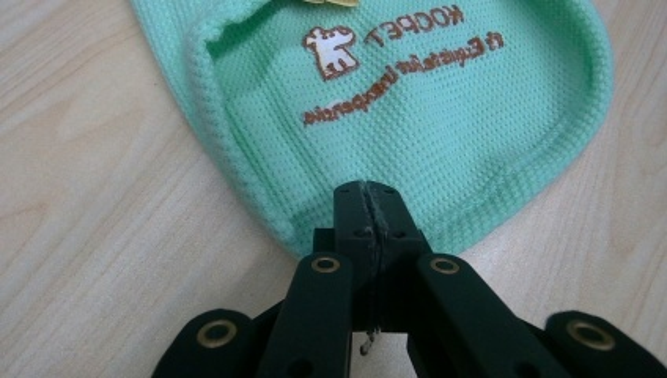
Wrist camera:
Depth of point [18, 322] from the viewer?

It's 3.7 inches away.

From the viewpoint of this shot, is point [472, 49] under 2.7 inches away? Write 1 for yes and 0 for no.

0

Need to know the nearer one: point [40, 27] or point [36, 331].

Point [36, 331] is closer.

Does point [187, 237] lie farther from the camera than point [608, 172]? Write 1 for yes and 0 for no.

0

